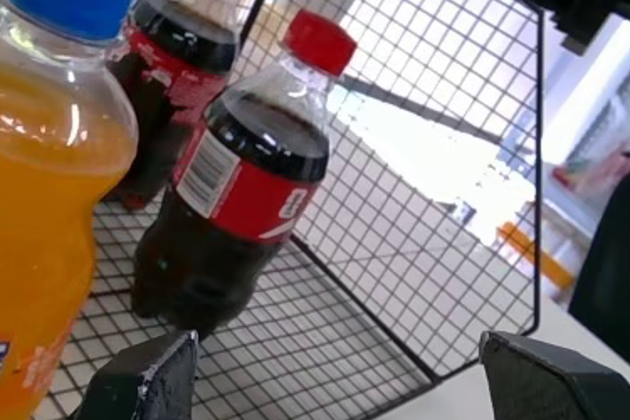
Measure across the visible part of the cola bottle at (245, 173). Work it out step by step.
Real size ≈ 5.6 cm
Opposite edges: (188, 144), (307, 204)
Apparent size = √((307 − 188)² + (204 − 144)²) = 133 px
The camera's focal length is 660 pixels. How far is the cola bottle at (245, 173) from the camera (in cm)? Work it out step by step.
Depth = focal length × real size / apparent size = 660 × 5.6 / 133 = 27.8 cm
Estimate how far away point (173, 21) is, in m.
0.318
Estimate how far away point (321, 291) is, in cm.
42.8
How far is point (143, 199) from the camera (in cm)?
37.4
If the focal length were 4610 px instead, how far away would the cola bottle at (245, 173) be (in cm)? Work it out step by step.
Depth = focal length × real size / apparent size = 4610 × 5.6 / 133 = 194.1 cm
